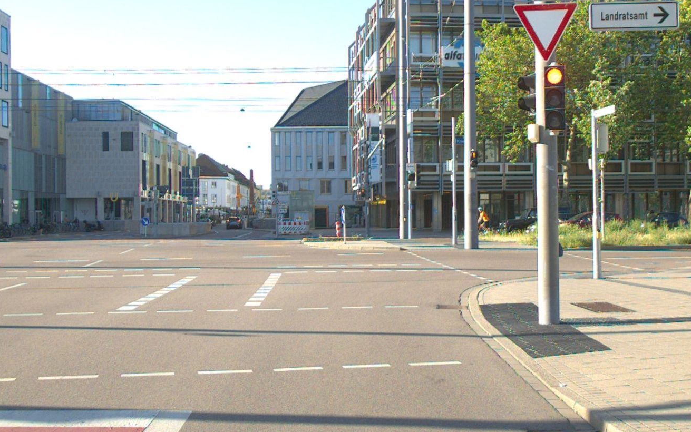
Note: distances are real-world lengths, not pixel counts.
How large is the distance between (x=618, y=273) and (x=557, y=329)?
949cm

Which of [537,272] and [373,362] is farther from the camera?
[537,272]

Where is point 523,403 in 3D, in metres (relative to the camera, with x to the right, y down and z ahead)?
(1.43, 1.44, 6.81)

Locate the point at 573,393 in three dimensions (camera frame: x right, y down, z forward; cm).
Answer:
(190, 142, 707)

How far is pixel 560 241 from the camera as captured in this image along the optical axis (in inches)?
1178

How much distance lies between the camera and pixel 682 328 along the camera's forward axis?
1034cm

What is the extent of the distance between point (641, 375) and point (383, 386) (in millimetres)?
2364

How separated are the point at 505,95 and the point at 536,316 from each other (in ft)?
163

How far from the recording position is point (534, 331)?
10691 mm

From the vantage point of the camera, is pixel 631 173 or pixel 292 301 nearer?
pixel 292 301

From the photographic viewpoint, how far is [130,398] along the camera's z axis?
6984mm

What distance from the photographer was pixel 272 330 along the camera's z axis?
10760 mm

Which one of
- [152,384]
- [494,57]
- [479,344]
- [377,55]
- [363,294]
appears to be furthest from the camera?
[377,55]

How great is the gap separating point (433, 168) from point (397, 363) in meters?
58.8

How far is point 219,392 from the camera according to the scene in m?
7.23

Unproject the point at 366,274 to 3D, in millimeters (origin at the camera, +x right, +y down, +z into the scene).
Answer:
(491, 1286, 19724)

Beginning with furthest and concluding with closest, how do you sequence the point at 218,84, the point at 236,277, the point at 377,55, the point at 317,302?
the point at 377,55, the point at 218,84, the point at 236,277, the point at 317,302

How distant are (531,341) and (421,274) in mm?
9781

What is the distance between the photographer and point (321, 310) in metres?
12.9

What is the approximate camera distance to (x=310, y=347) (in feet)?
30.8

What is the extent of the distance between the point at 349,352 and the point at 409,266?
1342cm

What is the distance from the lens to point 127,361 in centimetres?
866

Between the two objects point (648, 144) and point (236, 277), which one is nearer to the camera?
point (236, 277)
